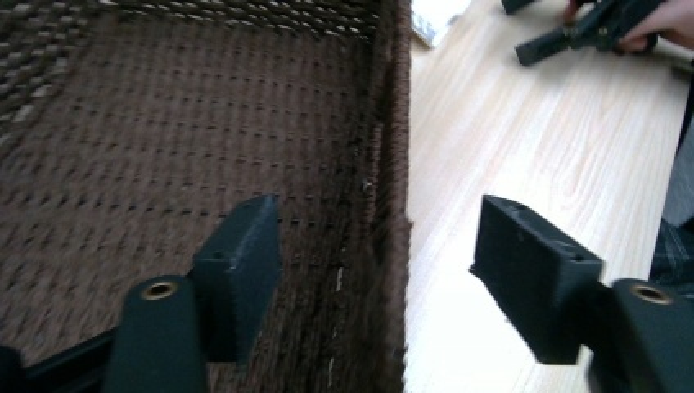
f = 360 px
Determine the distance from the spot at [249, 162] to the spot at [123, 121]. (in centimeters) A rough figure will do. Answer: I get 11 centimeters.
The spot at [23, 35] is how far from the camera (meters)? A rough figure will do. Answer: Maybe 0.27 meters.
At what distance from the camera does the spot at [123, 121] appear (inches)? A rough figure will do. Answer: Roughly 11 inches from the viewpoint.
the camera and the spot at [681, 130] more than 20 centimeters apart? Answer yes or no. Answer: Yes.
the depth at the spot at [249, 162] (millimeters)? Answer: 262 millimeters.
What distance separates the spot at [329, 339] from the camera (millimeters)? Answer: Maybe 207 millimeters.
